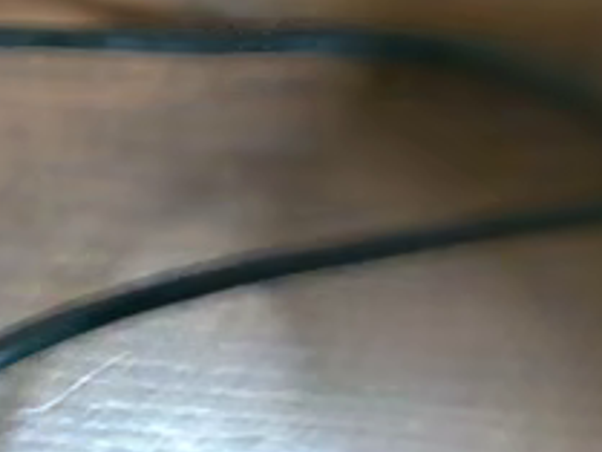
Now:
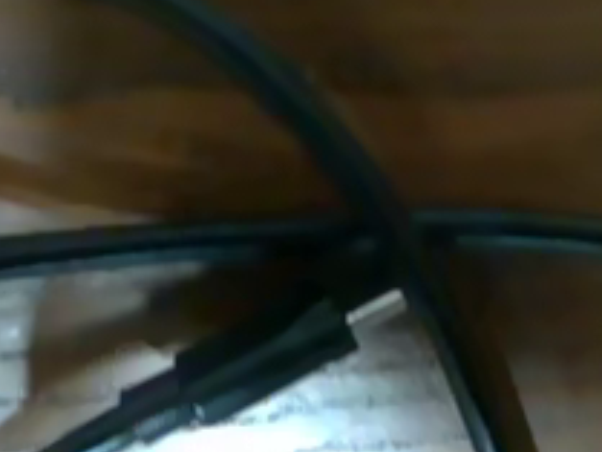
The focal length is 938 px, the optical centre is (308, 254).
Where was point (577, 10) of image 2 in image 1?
out of view
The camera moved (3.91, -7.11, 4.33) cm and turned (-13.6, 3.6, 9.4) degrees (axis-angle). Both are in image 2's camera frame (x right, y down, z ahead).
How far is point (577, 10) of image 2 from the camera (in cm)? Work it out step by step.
Same point in image 1: out of view, so can't triangulate
Depth by eye ≈ 9.7 cm
